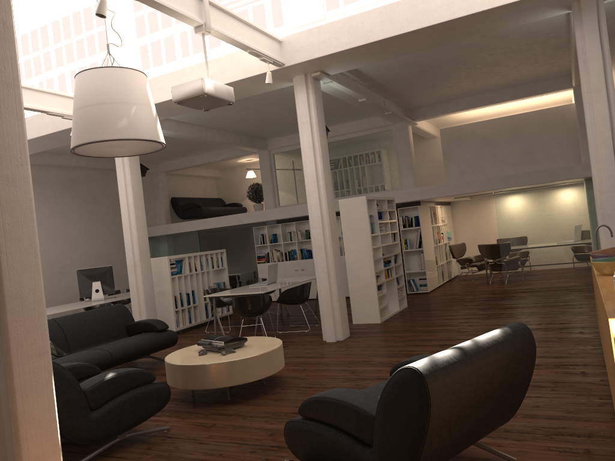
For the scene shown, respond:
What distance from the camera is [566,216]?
1336 cm

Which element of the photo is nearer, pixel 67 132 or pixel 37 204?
pixel 67 132

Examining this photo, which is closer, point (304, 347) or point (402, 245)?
point (304, 347)

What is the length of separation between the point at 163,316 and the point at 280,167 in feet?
22.7

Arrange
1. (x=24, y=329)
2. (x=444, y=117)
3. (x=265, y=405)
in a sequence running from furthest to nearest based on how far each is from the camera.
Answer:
(x=444, y=117)
(x=265, y=405)
(x=24, y=329)

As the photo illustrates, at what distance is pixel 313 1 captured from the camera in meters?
10.2

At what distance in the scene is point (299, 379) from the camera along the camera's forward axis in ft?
24.6

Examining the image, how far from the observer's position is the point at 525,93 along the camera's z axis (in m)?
14.1

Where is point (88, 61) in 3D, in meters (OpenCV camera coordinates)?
(-5.35, -4.13, 13.02)

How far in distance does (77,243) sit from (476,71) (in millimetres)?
12632

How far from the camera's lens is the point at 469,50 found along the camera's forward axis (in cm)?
1071

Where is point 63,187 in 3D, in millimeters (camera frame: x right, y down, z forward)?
(-7537, -1329, 16482)

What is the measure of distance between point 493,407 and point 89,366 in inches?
188

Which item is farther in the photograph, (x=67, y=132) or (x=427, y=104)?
(x=427, y=104)

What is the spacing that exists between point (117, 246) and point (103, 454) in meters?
13.5

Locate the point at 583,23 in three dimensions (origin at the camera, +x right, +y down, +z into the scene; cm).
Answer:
(405, -304, 781)

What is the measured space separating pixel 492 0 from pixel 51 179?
1351 centimetres

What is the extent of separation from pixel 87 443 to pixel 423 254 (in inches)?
447

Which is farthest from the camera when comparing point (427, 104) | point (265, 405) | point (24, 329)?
point (427, 104)

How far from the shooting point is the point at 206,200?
21.9 meters

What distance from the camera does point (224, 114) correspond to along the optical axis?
1357 cm

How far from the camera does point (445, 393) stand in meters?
3.29

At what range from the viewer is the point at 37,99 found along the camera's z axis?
10.3m
